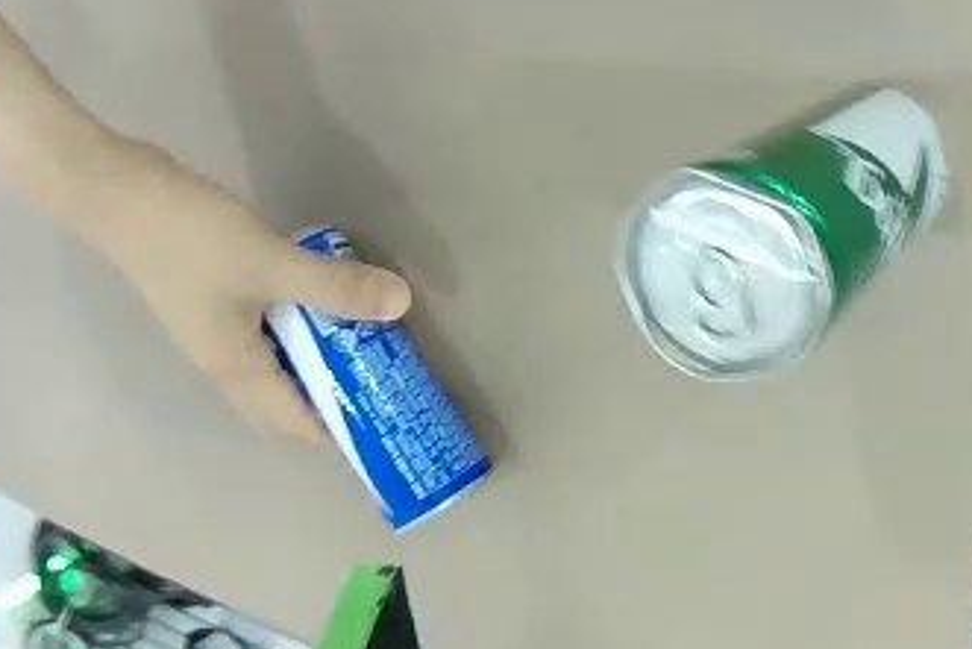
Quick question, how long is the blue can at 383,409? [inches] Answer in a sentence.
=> Physically, the blue can at 383,409 is about 3.8 inches in length.
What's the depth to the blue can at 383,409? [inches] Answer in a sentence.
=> Measured from the camera, the blue can at 383,409 is 17.5 inches away.
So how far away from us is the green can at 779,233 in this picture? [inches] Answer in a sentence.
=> Relative to the camera, the green can at 779,233 sits at a depth of 9.2 inches.
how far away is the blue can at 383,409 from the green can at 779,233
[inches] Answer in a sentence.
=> The green can at 779,233 and the blue can at 383,409 sit about 10.2 inches from each other.
